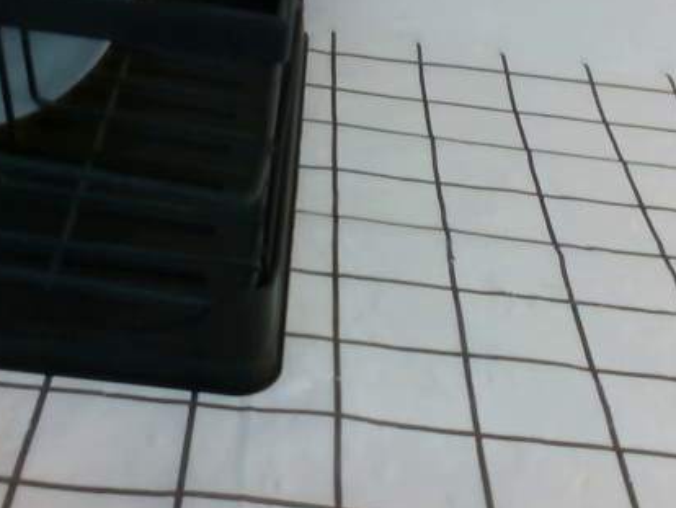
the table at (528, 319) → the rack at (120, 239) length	0.177 m
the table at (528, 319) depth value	0.431 m
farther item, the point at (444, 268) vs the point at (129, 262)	the point at (444, 268)
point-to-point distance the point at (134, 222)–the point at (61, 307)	0.059 m
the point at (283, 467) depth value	0.343 m
